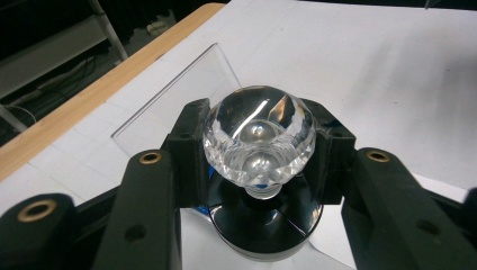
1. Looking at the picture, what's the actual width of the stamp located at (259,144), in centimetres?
4.4 centimetres
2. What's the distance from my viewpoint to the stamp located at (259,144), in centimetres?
8.8 centimetres
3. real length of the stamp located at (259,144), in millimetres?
69 millimetres
